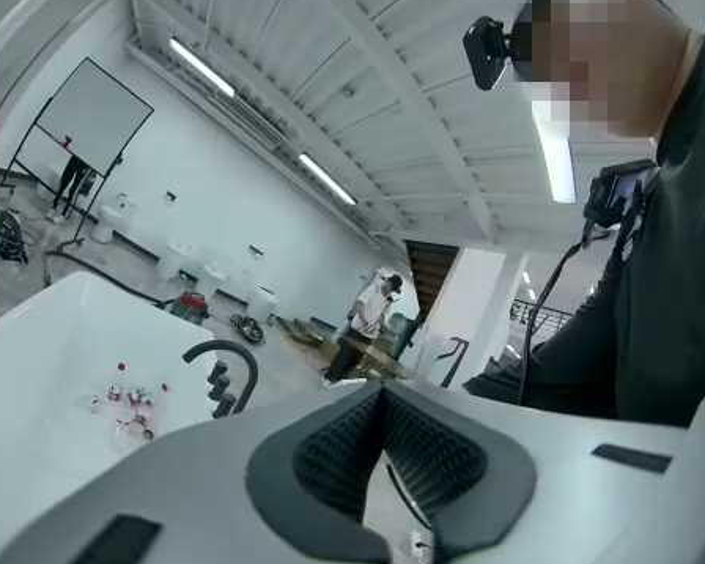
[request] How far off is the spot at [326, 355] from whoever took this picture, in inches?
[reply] approximately 176.0 in
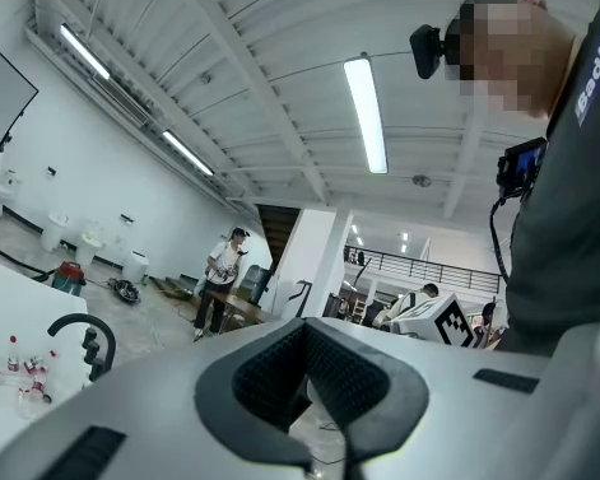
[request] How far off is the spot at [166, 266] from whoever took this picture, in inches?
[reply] approximately 171.2 in
